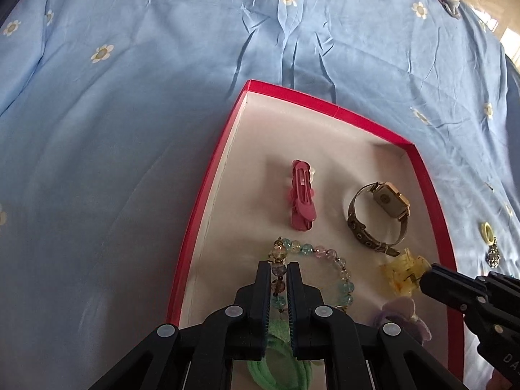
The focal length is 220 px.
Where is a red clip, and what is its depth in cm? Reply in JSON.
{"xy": [303, 216], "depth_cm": 14.8}
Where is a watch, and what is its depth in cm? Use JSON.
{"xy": [389, 198], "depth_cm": 18.0}
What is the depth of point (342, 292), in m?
0.138
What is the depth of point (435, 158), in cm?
25.6
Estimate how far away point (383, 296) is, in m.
0.144
